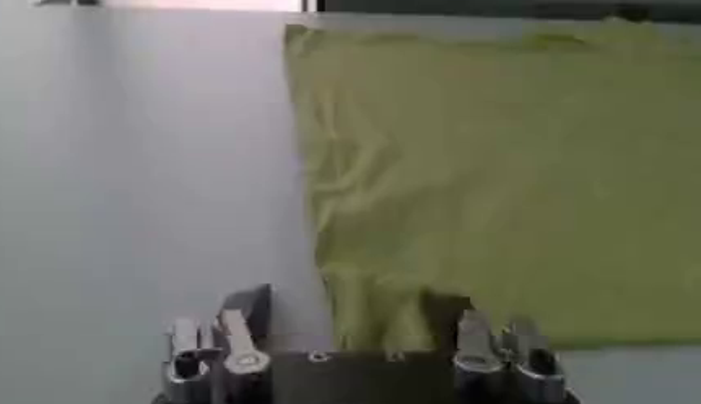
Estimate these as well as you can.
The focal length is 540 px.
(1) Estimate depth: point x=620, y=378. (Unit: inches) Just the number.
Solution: 8.4
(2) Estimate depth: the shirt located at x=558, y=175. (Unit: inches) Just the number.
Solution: 13.1
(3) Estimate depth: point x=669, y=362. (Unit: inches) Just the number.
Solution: 8.7
